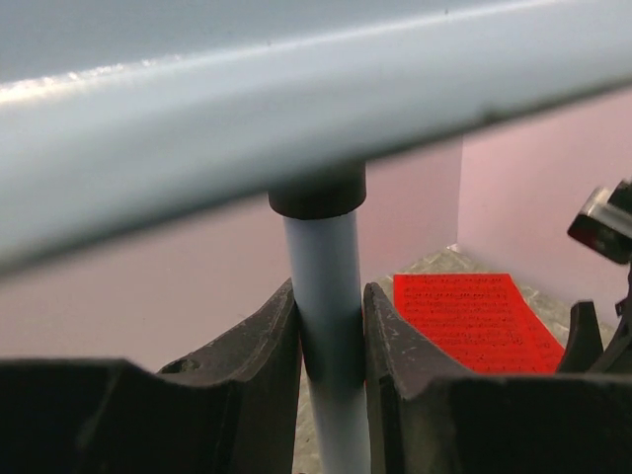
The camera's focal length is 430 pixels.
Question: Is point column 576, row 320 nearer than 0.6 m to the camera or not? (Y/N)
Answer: Y

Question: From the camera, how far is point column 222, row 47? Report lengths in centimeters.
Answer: 8.9 cm

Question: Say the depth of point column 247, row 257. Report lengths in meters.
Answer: 0.635 m

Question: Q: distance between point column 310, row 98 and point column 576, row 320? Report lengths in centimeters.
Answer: 26.0 cm

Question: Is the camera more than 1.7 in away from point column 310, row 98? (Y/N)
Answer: Y

